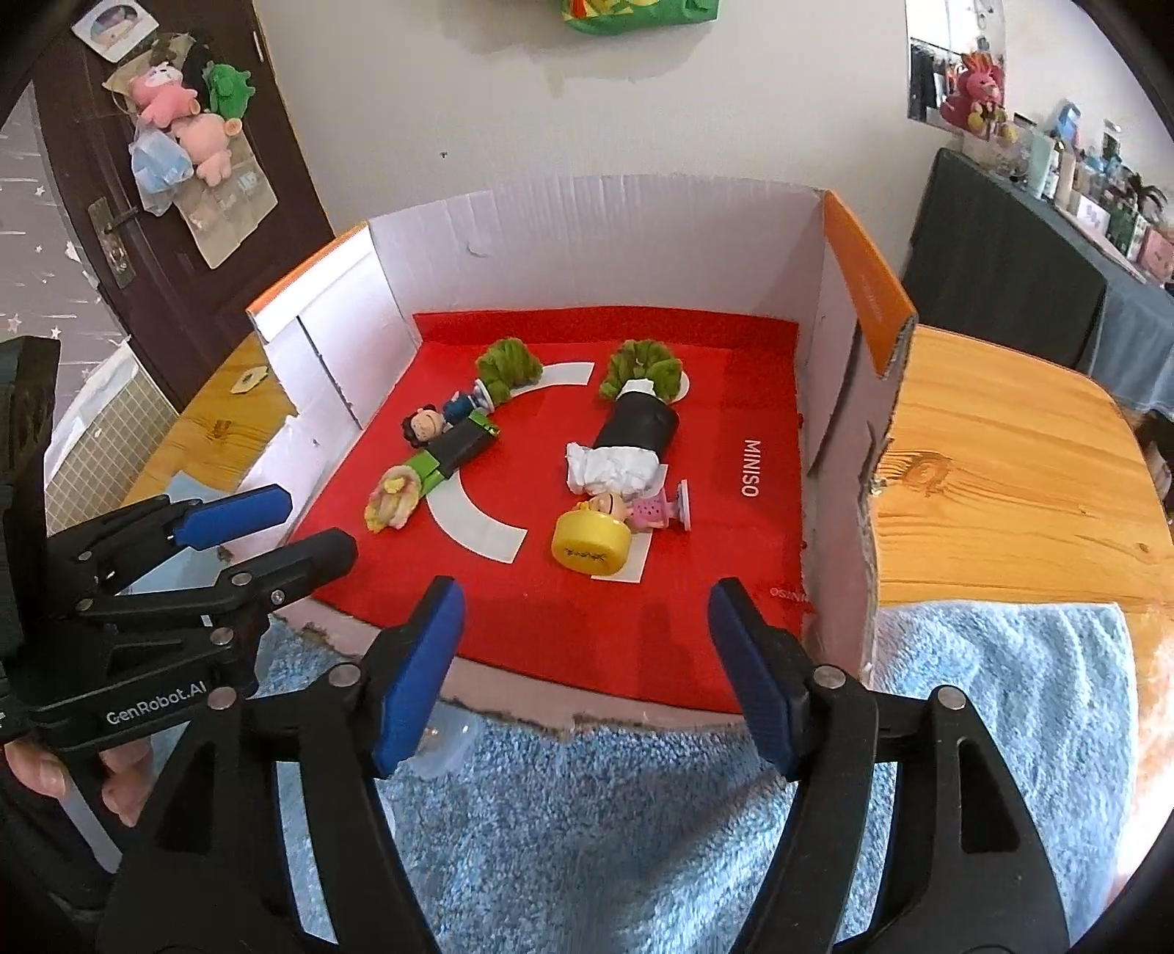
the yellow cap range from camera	16.5 cm.
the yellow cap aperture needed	3.0 cm.
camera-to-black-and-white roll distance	20.0 cm.
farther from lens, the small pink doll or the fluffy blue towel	The small pink doll.
